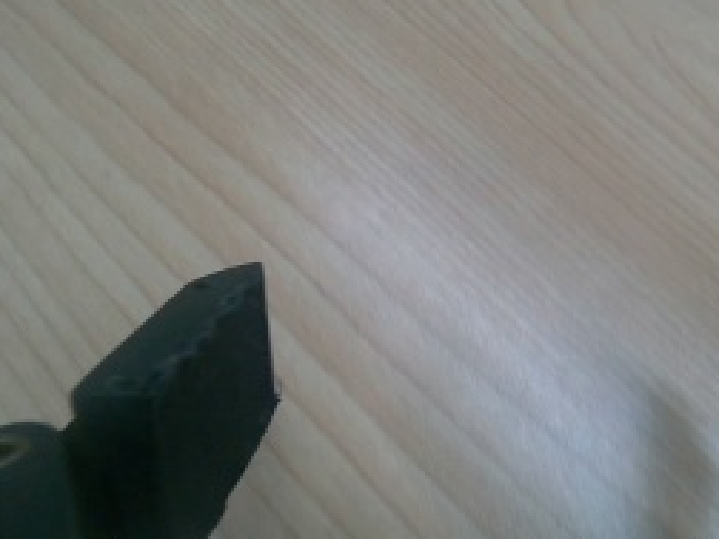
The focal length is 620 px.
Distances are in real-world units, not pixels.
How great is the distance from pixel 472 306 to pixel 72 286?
93mm

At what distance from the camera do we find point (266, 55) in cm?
18.1

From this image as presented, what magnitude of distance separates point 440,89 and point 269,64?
0.164 feet

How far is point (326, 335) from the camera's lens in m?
0.137

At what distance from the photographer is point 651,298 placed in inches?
4.98

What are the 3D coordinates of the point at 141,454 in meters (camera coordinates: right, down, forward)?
(-0.022, 0.019, 0.067)

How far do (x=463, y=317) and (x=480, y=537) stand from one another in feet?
0.144

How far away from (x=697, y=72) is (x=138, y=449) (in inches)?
6.15

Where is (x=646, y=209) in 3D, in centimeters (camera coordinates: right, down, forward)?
(6.7, -1.4, 13.6)

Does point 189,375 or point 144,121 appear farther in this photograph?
point 144,121

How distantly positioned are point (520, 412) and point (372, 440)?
0.099 feet

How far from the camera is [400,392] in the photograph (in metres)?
0.128

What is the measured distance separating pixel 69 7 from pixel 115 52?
0.098 ft

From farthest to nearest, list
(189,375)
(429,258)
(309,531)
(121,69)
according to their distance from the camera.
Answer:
(121,69)
(429,258)
(309,531)
(189,375)

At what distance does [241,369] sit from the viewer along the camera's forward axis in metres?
0.086

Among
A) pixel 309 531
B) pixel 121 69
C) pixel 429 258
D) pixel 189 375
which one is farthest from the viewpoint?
pixel 121 69

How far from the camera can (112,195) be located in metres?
0.166

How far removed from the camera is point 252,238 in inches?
5.99

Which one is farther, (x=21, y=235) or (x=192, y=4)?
(x=192, y=4)

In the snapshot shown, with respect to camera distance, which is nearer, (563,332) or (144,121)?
(563,332)

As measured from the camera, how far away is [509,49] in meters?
0.166

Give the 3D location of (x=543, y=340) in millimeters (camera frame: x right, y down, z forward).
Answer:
(39, 15, 127)

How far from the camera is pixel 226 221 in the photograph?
156 millimetres
